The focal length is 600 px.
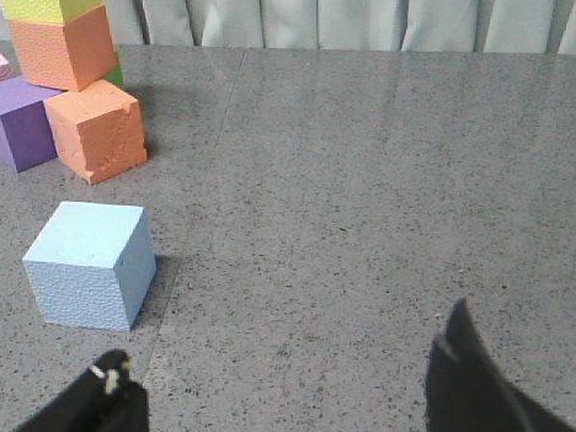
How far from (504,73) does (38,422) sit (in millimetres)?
715

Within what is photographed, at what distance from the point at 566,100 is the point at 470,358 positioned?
0.635 m

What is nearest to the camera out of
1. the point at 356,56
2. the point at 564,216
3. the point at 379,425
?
the point at 379,425

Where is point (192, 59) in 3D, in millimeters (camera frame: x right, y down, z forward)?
(-118, -193, 748)

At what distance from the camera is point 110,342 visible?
397mm

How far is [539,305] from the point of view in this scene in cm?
42.4

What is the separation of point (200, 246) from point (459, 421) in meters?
0.387

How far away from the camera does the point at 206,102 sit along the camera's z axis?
65.8 cm

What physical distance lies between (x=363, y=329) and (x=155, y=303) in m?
0.146

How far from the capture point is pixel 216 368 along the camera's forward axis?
379mm

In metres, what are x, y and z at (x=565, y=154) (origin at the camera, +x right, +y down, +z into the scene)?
(0.258, -0.057, 0.577)

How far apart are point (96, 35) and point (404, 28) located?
38.8cm

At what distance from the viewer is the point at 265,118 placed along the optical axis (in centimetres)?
63.2

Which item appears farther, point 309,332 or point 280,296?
point 280,296

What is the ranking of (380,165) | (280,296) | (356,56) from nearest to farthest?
(280,296) → (380,165) → (356,56)

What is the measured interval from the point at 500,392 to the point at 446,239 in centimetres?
40.0

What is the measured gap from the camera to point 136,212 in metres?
0.409

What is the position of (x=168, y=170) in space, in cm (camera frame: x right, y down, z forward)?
(-11.0, -4.2, 55.4)

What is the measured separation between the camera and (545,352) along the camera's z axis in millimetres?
392

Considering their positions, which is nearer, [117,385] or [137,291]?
[117,385]

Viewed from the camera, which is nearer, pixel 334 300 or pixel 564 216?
pixel 334 300

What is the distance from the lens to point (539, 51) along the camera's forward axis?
753 millimetres

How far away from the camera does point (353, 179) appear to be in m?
0.545
